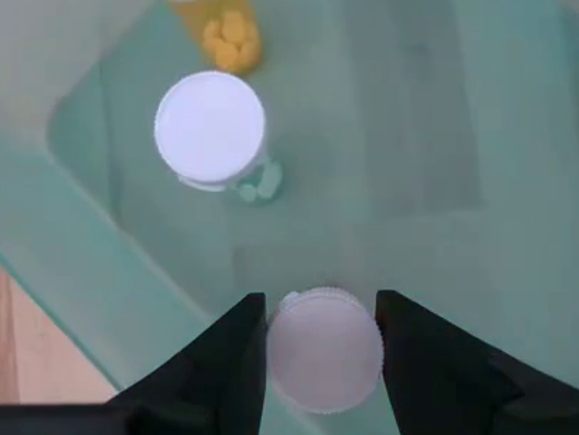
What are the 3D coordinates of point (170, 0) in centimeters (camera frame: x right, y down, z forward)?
(-3.2, -5.8, 12.4)

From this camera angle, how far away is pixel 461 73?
16.6 cm

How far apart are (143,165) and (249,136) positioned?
8.3 centimetres

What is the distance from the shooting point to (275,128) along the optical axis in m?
0.170

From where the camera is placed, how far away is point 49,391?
169mm

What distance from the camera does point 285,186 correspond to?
0.168m

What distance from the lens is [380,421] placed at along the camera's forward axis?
0.156 m

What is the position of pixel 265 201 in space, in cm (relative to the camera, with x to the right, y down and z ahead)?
(-0.9, -0.6, 16.7)

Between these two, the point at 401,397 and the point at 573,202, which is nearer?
the point at 401,397

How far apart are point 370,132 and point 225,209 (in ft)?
0.194

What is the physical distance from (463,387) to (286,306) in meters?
0.044

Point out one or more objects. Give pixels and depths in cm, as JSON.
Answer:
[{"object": "round white cap", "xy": [323, 349], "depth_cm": 9.7}]

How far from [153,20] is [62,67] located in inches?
1.62

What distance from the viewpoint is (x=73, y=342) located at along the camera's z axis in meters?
0.170

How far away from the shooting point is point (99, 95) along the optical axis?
7.00 inches

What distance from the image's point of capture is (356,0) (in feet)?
0.564

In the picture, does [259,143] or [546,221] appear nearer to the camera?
[259,143]
